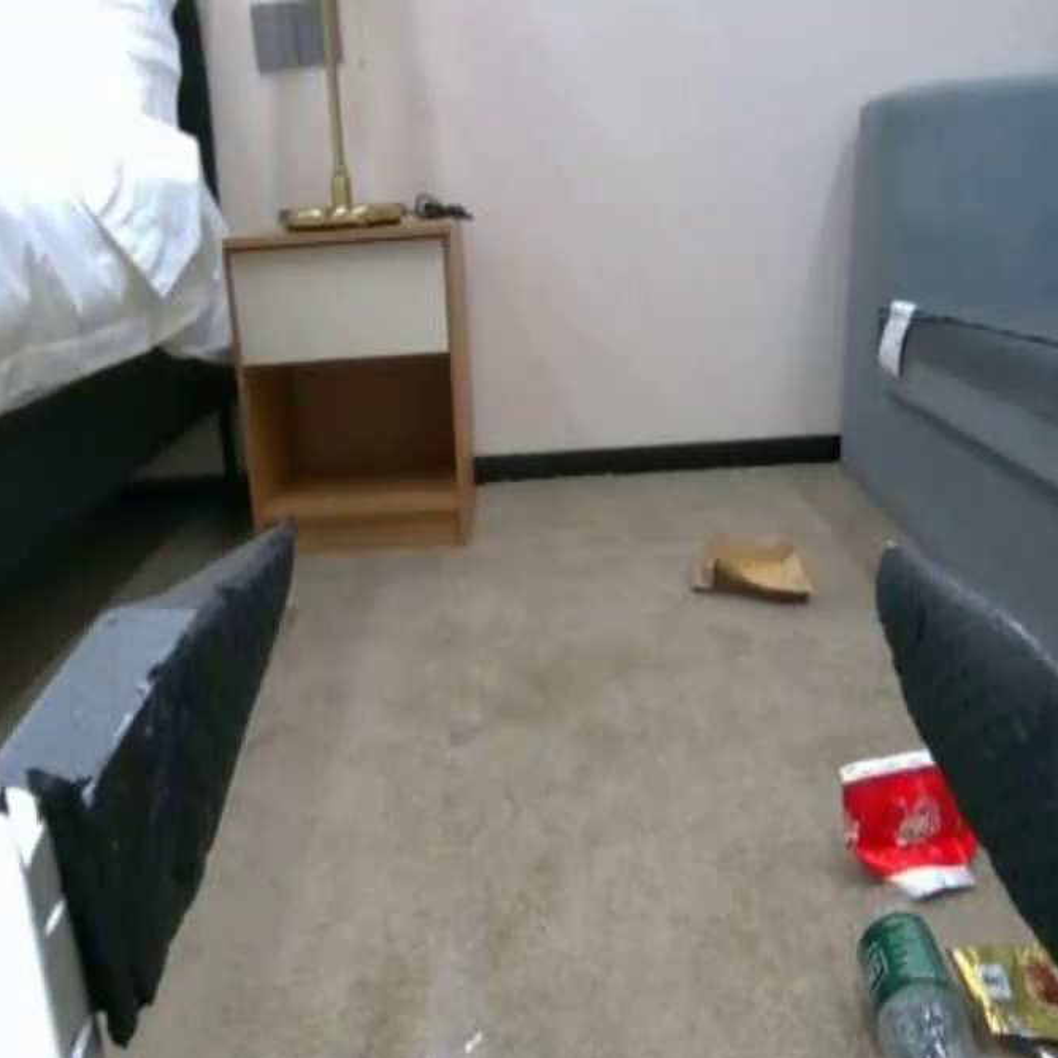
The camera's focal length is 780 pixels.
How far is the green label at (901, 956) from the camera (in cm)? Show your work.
True size ≈ 5.7 cm
Endpoints: (861, 970), (936, 944)
Apparent size = √((936 − 861)² + (970 − 944)²) = 79 px
Depth = focal length × true size ÷ apparent size = 780 × 5.7 ÷ 79 = 56.3 cm
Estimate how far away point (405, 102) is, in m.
1.587
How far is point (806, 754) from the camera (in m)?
0.901
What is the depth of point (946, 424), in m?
1.207
